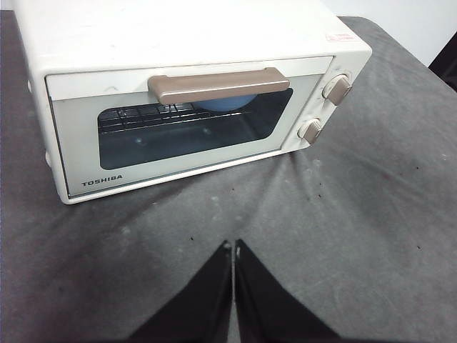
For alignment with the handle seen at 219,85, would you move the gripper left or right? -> It's left for the handle seen at 219,85.
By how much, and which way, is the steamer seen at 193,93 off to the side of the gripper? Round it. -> Something like 3 cm left.
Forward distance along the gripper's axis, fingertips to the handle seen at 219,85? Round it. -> Approximately 19 cm.
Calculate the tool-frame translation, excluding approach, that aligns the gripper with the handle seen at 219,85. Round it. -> Shift 1 cm left and 4 cm up.
